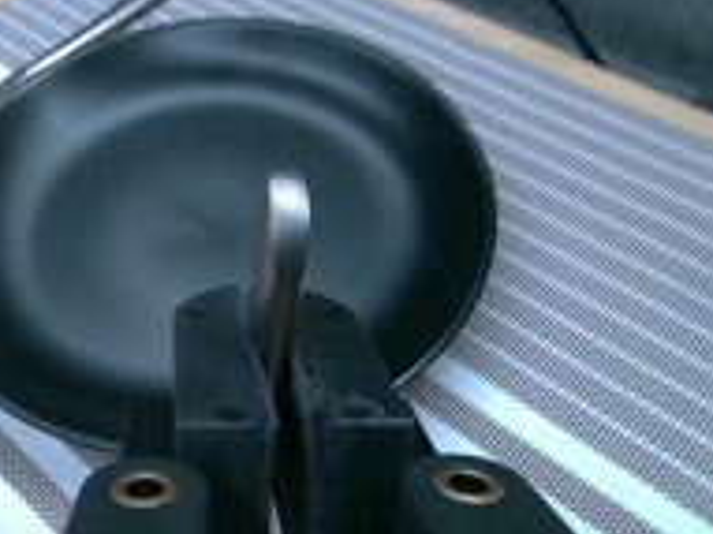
**How far away from the viewer does the plate at pixel <147, 203> sit? Give it in inches.**
12.6 inches

**So how far away from us is the point at <587, 69> in this picture? Give it in inches.**
15.2 inches

**how far away is the point at <711, 345> from the camera in this shot
Give it in inches.**
11.9 inches

**For the point at <143, 147> and the point at <42, 375>, how much farther from the camera is the first? Give it in inches.**
3.0 inches

**Is the point at <72, 420> at less than 20 inches from the camera? Write 1 for yes and 0 for no.**
1

**Please compute the straight-line distance between the plate at pixel <147, 203> and the point at <490, 308>. Give it in inches.**
5.4 inches

